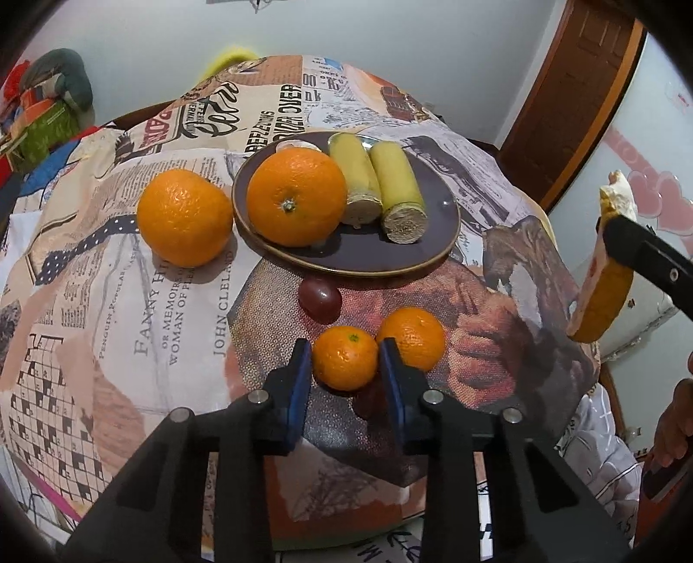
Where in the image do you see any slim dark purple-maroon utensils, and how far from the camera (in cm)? not in this picture
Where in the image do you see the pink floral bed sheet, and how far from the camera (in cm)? can't see any pink floral bed sheet
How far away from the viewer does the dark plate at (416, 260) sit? 18.1 centimetres
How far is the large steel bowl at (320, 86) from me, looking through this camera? not in the image
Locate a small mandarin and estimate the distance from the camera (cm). (344, 362), 11.3 centimetres
